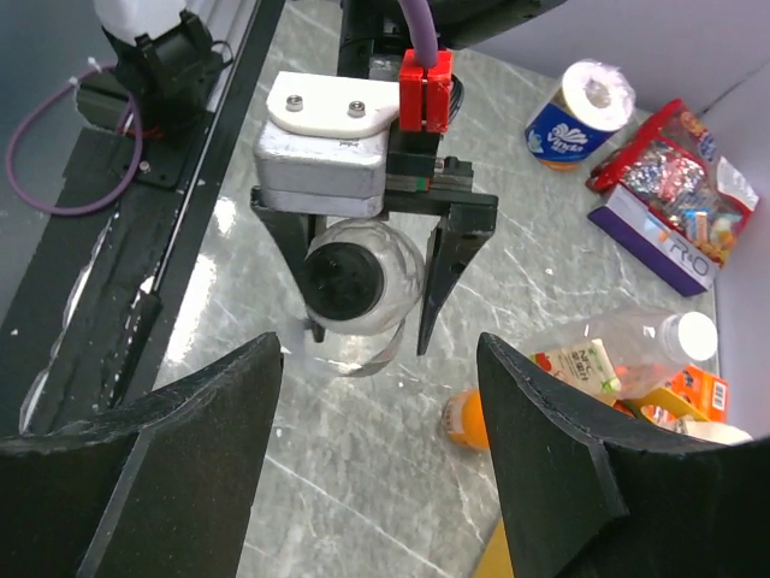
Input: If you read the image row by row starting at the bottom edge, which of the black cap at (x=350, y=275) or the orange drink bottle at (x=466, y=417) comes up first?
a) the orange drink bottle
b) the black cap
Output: a)
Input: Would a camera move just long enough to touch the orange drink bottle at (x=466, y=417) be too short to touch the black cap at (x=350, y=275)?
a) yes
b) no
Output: b)
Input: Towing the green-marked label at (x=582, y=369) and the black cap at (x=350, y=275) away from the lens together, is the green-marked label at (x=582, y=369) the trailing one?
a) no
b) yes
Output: a)
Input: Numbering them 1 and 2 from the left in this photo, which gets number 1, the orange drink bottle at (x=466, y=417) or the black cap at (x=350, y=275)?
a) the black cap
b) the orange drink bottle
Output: a)
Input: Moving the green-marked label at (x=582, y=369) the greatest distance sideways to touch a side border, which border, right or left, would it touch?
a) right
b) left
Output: b)
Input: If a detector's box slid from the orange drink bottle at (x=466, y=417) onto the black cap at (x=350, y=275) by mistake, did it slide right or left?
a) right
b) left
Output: b)
